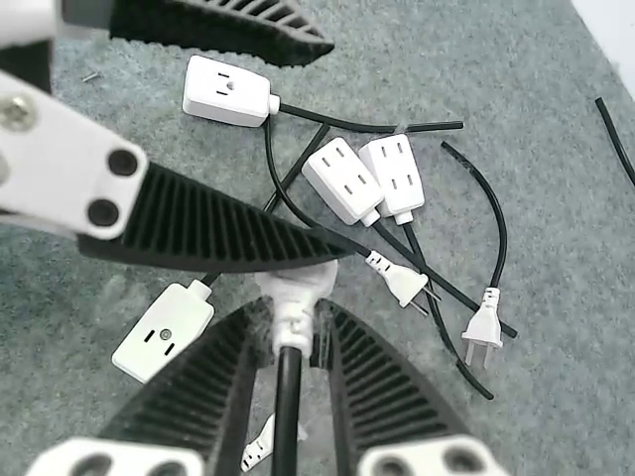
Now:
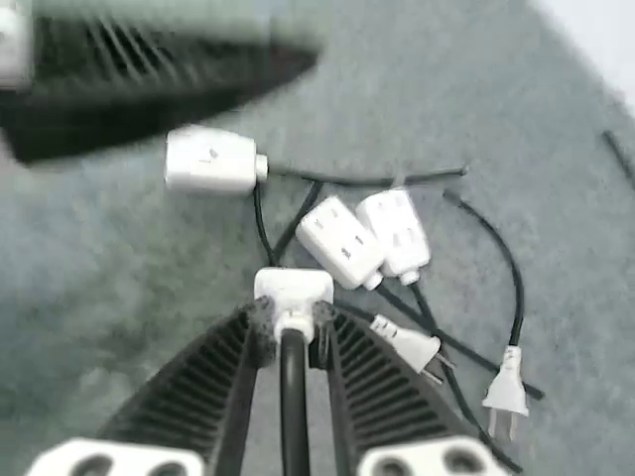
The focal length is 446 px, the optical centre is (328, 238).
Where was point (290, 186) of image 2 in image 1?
[299, 125]
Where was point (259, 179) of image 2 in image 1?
[270, 115]
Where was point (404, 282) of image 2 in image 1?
[399, 222]
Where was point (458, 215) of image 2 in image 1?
[454, 166]
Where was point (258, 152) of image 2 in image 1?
[272, 92]
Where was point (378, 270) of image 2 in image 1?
[376, 208]
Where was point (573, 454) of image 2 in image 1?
[539, 387]
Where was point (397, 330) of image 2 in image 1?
[390, 265]
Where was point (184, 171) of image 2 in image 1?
[201, 101]
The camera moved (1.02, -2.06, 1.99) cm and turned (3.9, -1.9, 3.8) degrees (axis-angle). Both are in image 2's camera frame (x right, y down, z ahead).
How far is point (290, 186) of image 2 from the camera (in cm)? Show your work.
In image 1: (299, 125)
Lens distortion: small
Without the rotation = (299, 125) rotated by (-3.9, 1.9, -3.8) degrees = (308, 159)
Shift in y = 159 - 186 = -27 px
Pixels from centre = 159 - 238 = -79 px
Depth = (focal length * move down - pixels from centre * move ahead) / shift = (446 * (-2.06) - (-79) * 1.99) / (-27) = (-918.76 - (-157.21)) / (-27) = -761.55 / (-27) = 28.2 cm
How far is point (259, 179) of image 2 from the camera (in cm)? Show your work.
In image 1: (270, 115)
Lens distortion: small
Without the rotation = (270, 115) rotated by (-3.9, 1.9, -3.8) degrees = (279, 151)
Shift in y = 151 - 179 = -28 px
Pixels from centre = 151 - 238 = -87 px
Depth = (focal length * move down - pixels from centre * move ahead) / shift = (446 * (-2.06) - (-87) * 1.99) / (-28) = (-918.76 - (-173.13)) / (-28) = -745.63 / (-28) = 26.6 cm
